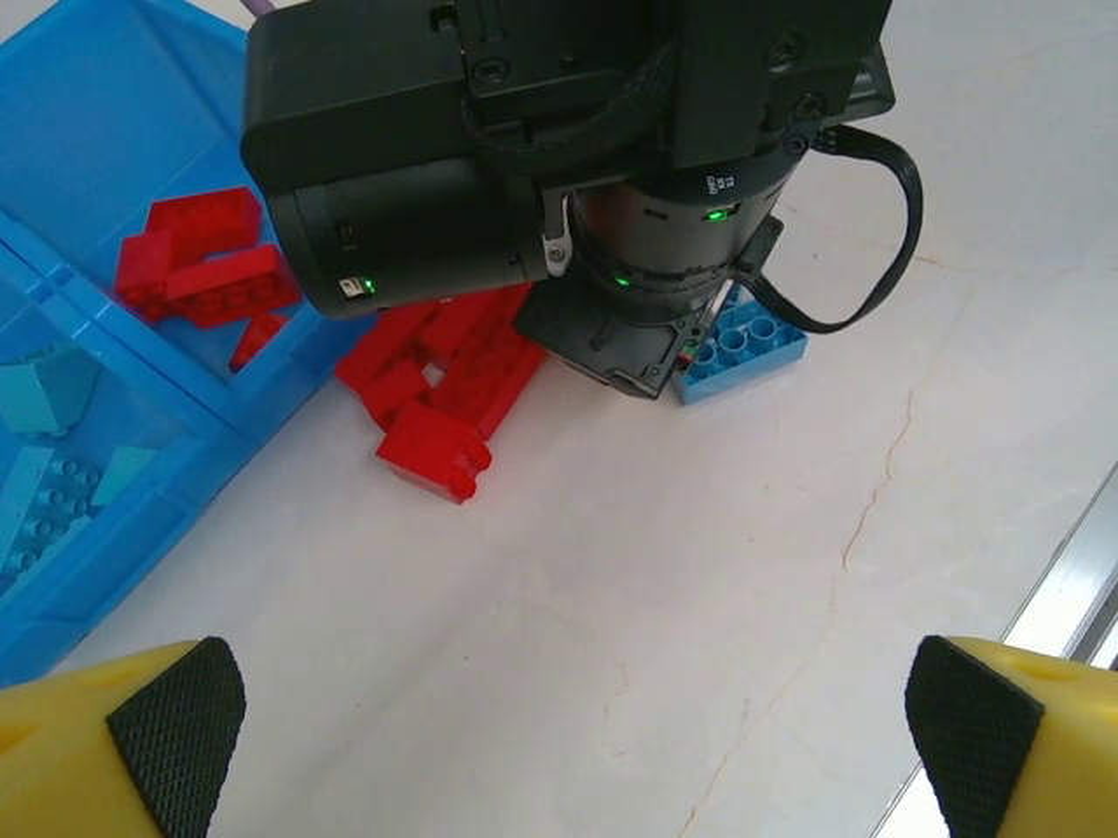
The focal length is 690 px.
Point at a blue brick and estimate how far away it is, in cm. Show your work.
Location: (44, 384)
Opposite edges: (50, 348), (50, 435)
Span in pixels = 435 − 348 = 87 px
True span ≈ 4.9 cm
Depth = focal length × true span ÷ span in pixels = 690 × 4.9 ÷ 87 = 38.9 cm
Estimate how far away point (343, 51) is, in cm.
14.0
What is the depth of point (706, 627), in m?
0.297
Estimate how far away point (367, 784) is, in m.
0.290
